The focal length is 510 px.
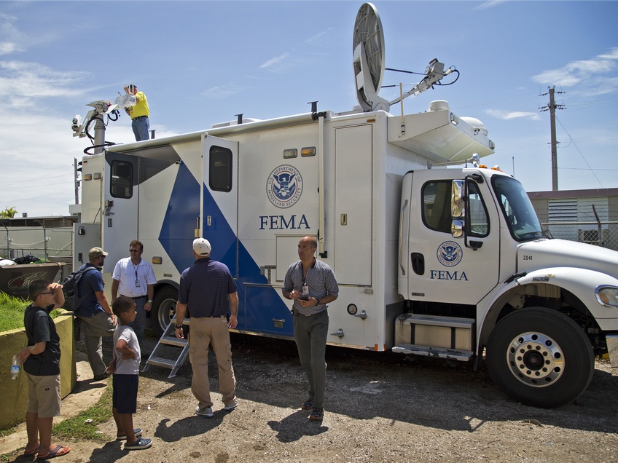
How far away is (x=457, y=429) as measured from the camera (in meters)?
4.83

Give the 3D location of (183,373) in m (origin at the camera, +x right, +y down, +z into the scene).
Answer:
(-1.64, 1.86, 6.61)

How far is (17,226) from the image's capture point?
29.6 m

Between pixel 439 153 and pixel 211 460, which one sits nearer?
pixel 211 460

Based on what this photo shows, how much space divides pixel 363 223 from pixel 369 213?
14cm

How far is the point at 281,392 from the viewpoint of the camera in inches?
229

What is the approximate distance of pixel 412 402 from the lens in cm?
555

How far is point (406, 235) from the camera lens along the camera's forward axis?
20.9ft

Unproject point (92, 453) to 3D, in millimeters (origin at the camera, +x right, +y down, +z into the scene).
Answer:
(-1811, 1865, 4210)

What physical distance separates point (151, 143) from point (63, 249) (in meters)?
15.1

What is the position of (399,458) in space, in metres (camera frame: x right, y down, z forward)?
(0.74, 1.86, 4.22)

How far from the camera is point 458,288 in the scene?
19.9ft

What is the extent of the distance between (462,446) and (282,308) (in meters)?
3.02

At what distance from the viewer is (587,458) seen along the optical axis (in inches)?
166

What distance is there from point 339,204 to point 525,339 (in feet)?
8.52

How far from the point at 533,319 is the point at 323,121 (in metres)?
3.36

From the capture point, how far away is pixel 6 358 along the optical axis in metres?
4.56

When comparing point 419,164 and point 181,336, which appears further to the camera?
point 419,164

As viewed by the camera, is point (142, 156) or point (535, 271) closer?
point (535, 271)

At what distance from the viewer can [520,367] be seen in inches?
215

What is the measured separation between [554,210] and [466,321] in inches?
689

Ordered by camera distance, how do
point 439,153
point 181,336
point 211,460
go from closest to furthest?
1. point 211,460
2. point 181,336
3. point 439,153

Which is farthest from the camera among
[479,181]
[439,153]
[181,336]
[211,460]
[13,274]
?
[13,274]
